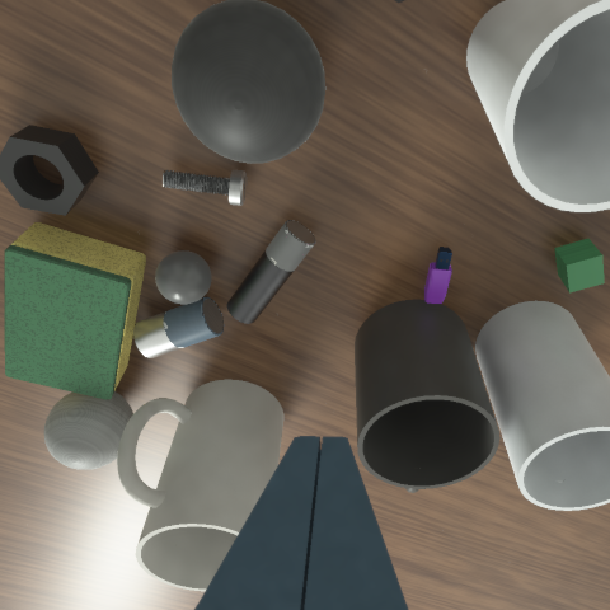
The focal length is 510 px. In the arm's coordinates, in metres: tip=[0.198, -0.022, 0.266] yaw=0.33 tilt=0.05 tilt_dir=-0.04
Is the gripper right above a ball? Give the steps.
Ball: at (248, 80)
Spot straight below the gripper: (333, 148)
Error right in the image ≈ -0.031 m
Error up in the image ≈ 0.049 m
Image right, in the arm's axes = (cos(yaw), sin(yaw)) = (cos(0.33), sin(0.33)) = (0.946, 0.324)
Image up, in the arm's axes = (-sin(yaw), cos(yaw)) = (-0.324, 0.946)
Move = error right × image right + error up × image up = -0.031 × (0.946, 0.324) + 0.049 × (-0.324, 0.946) = (-0.045, 0.036) m
Goal = tip + move = (0.198, -0.022) + (-0.045, 0.036) = (0.153, 0.014) m
Distance to move = √((-0.045)² + 0.036²) = 0.058 m
Lined up (within 0.02 m)? 0.058 ≥ 0.02, so no
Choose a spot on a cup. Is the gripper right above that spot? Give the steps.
Cup: at (595, 94)
Spot straight below the gripper: (333, 148)
Error right in the image ≈ 0.114 m
Error up in the image ≈ 0.038 m
Image right, in the arm's axes = (cos(yaw), sin(yaw)) = (cos(0.33), sin(0.33)) = (0.946, 0.324)
Image up, in the arm's axes = (-sin(yaw), cos(yaw)) = (-0.324, 0.946)
Move = error right × image right + error up × image up = 0.114 × (0.946, 0.324) + 0.038 × (-0.324, 0.946) = (0.096, 0.073) m
Goal = tip + move = (0.198, -0.022) + (0.096, 0.073) = (0.294, 0.051) m
Distance to move = √(0.096² + 0.073²) = 0.121 m
Lined up (within 0.02 m)? 0.121 ≥ 0.02, so no
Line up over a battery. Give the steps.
Battery: at (271, 271)
Spot straight below the gripper: (333, 148)
Error right in the image ≈ -0.039 m
Error up in the image ≈ -0.065 m
Image right, in the arm's axes = (cos(yaw), sin(yaw)) = (cos(0.33), sin(0.33)) = (0.946, 0.324)
Image up, in the arm's axes = (-sin(yaw), cos(yaw)) = (-0.324, 0.946)
Move = error right × image right + error up × image up = -0.039 × (0.946, 0.324) + (-0.065) × (-0.324, 0.946) = (-0.016, -0.074) m
Goal = tip + move = (0.198, -0.022) + (-0.016, -0.074) = (0.182, -0.096) m
Distance to move = √((-0.016)² + (-0.074)²) = 0.076 m
Lined up to begin with (within 0.02 m)? 0.076 ≥ 0.02, so no
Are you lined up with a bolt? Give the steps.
Bolt: at (210, 184)
Spot straight below the gripper: (333, 148)
Error right in the image ≈ -0.067 m
Error up in the image ≈ -0.014 m
Image right, in the arm's axes = (cos(yaw), sin(yaw)) = (cos(0.33), sin(0.33)) = (0.946, 0.324)
Image up, in the arm's axes = (-sin(yaw), cos(yaw)) = (-0.324, 0.946)
Move = error right × image right + error up × image up = -0.067 × (0.946, 0.324) + (-0.014) × (-0.324, 0.946) = (-0.059, -0.035) m
Goal = tip + move = (0.198, -0.022) + (-0.059, -0.035) = (0.139, -0.057) m
Distance to move = √((-0.059)² + (-0.035)²) = 0.069 m
Lined up (within 0.02 m)? 0.069 ≥ 0.02, so no
